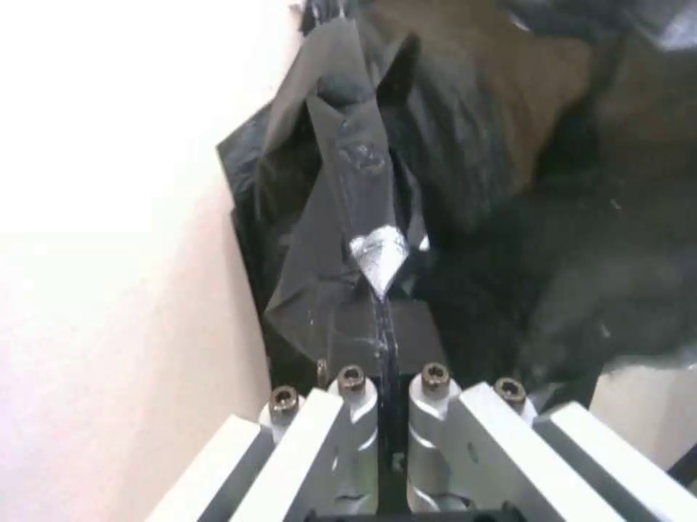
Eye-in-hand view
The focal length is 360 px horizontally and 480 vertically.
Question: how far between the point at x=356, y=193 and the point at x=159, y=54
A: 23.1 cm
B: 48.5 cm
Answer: A

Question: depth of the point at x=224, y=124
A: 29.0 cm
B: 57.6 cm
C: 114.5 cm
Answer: A

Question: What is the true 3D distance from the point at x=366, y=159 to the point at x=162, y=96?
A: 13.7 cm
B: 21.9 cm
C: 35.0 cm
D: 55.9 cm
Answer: B

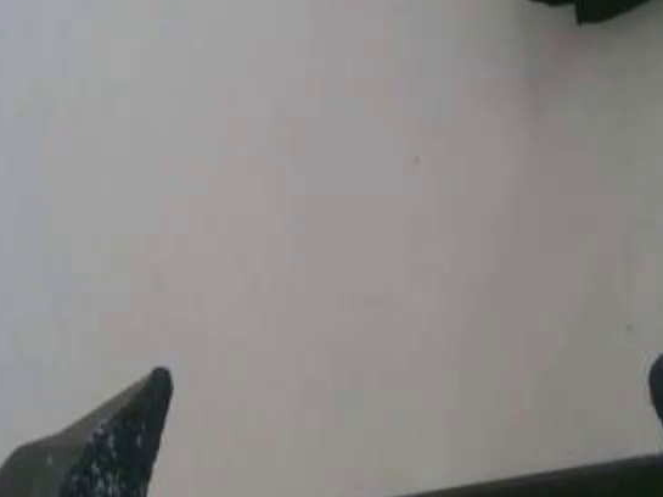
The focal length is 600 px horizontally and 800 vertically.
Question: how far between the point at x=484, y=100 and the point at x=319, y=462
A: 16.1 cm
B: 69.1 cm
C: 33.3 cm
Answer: C

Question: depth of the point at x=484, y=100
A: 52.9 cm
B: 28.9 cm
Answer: A

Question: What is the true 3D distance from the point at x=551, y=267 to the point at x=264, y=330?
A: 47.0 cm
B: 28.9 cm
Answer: B

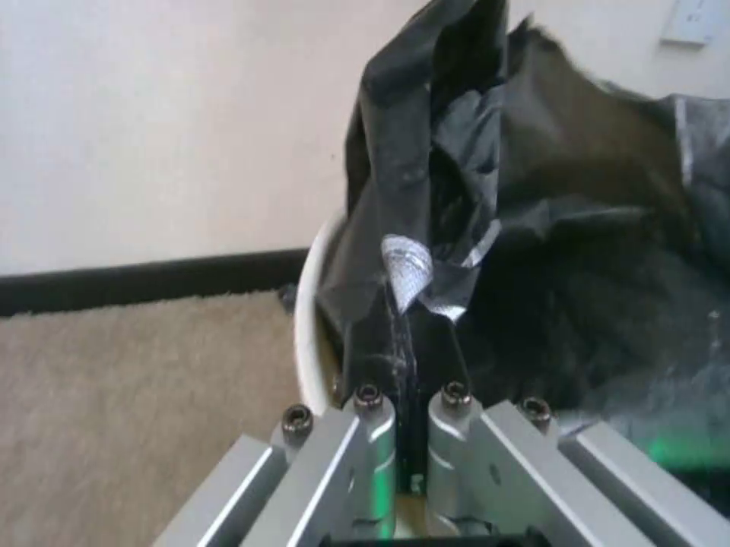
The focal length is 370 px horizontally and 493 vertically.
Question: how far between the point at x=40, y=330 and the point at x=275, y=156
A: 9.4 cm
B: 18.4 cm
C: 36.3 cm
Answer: C

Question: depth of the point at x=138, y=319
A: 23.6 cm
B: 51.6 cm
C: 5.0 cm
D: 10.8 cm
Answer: B

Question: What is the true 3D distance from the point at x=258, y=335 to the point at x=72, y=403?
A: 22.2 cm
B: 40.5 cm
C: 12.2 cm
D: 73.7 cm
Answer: A

